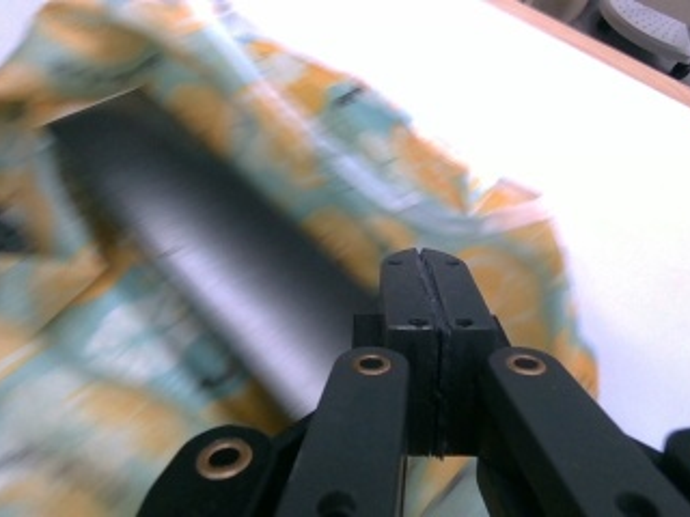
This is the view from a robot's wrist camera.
**How far apart are point (507, 54) and the blurred box @ (203, 235) in real space, point to point in millimetres? Tell me briefly.**
Roughly 311 mm.

**Is the blurred box @ (203, 235) further back in the scene than point (507, 54)? Answer yes or no.**
no

**Determine the distance from point (35, 382) to point (302, 358). [millimetres] Tell me briefly.**
Straight line: 113 mm.

**Say the depth of point (445, 438). [millimetres] Tell me briefly.**
Depth: 79 mm.

**From where this photo was taken, how far away is point (343, 50) in millimetres? Tell me briefly.**
About 350 mm.

